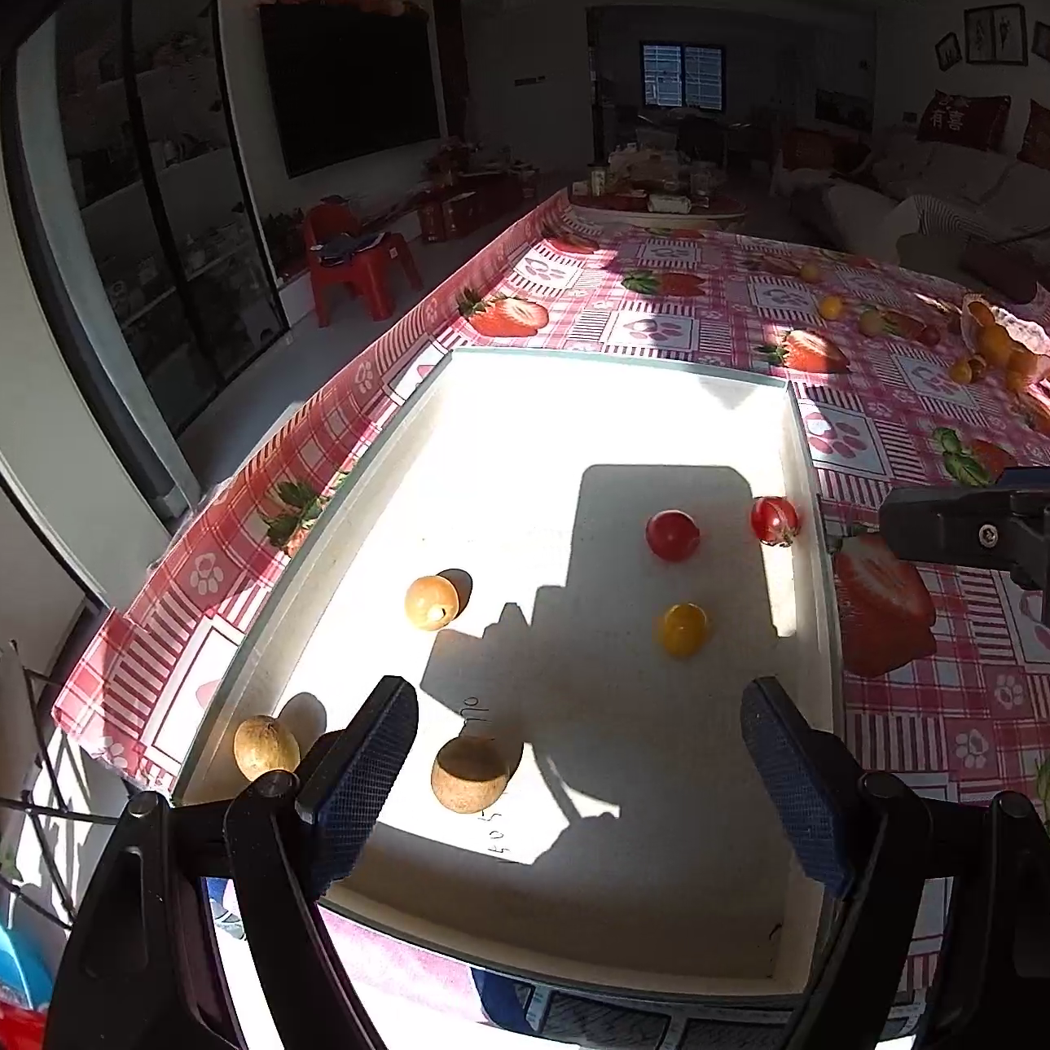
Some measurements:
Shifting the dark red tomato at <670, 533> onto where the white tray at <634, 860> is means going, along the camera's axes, 0.8 in to the left, 4.1 in down and 2.7 in back.
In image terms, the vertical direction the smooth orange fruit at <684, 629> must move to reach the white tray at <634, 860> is down.
